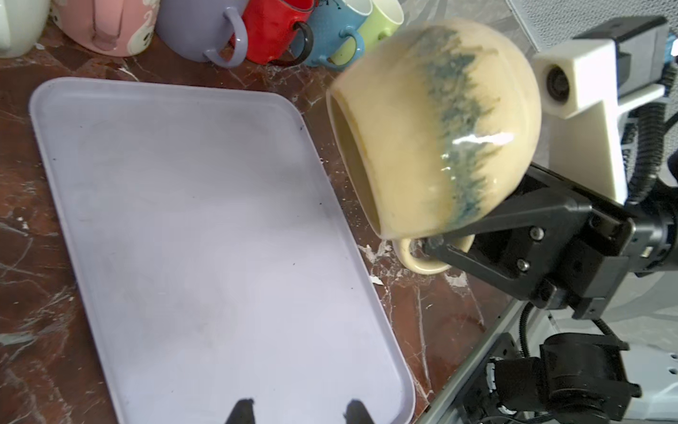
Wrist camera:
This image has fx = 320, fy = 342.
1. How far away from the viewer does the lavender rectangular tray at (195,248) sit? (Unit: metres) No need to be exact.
0.27
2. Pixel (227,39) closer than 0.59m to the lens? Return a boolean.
True
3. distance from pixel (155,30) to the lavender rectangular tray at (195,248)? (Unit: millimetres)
229
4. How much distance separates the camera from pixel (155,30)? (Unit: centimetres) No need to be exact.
33
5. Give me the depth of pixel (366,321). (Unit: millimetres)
365
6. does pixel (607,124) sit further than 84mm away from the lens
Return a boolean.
True
